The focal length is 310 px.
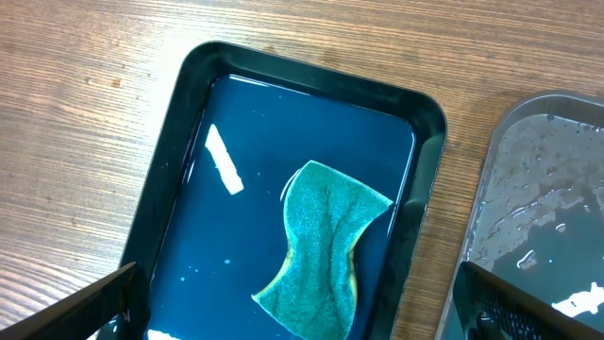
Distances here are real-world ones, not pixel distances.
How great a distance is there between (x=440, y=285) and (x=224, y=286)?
0.17 m

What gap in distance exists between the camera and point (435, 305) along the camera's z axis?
23.2 cm

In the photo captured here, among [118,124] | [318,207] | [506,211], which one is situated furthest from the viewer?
[118,124]

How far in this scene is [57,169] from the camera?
258 mm

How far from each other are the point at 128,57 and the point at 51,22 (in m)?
0.08

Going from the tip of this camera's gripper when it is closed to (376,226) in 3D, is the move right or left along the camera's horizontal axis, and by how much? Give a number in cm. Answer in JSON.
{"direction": "right", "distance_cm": 5.7}

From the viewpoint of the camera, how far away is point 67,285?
251 millimetres

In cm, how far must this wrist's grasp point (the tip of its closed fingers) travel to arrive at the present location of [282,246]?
14.8

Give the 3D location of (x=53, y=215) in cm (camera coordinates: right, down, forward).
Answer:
(-21.1, 3.8, 25.5)

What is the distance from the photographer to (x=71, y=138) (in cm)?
25.9

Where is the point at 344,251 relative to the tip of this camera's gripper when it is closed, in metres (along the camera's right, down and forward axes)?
(0.029, 0.021, 0.113)

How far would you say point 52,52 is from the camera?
10.44 inches

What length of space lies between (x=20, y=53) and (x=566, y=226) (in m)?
0.47

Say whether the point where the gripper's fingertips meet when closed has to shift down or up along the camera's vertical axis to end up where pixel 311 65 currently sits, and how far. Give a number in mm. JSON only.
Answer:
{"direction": "up", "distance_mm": 105}

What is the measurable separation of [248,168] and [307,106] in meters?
0.07

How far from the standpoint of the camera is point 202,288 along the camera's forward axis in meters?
0.24

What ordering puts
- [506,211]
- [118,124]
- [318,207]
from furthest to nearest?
[118,124]
[506,211]
[318,207]

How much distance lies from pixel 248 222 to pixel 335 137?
9.6 centimetres

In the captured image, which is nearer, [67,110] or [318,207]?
[318,207]

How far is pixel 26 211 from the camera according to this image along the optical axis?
257 mm

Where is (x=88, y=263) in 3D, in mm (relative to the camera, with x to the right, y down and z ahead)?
(-178, 77, 251)

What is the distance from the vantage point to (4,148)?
10.30 inches

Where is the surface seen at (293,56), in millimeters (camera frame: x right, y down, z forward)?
(-8, -95, 252)

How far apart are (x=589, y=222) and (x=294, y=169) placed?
0.22m

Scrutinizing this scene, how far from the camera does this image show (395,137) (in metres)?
0.24

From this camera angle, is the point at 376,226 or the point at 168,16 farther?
the point at 168,16

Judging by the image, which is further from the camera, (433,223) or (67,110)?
(67,110)
